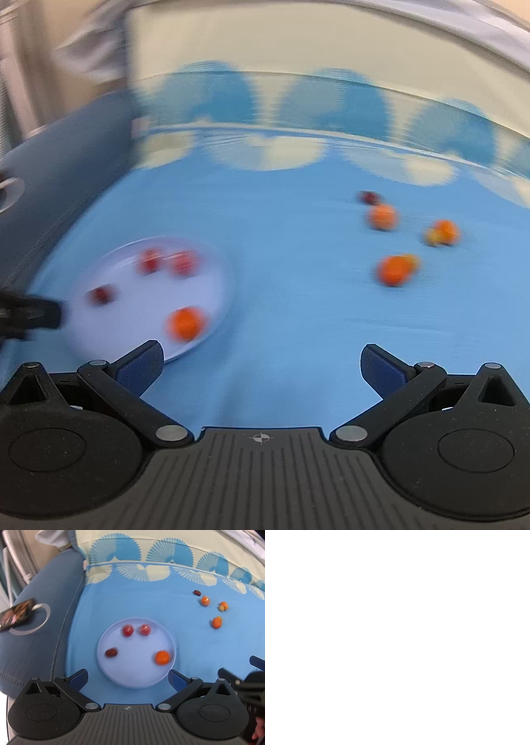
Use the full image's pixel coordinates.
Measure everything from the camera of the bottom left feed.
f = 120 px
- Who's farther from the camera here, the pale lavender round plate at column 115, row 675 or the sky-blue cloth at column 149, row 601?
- The sky-blue cloth
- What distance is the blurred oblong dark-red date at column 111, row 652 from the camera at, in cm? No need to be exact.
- 31 centimetres
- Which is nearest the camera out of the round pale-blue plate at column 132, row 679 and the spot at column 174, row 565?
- The round pale-blue plate at column 132, row 679
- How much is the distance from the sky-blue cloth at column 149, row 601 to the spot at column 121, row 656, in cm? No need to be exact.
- 24 centimetres
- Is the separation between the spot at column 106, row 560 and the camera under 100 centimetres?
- Yes
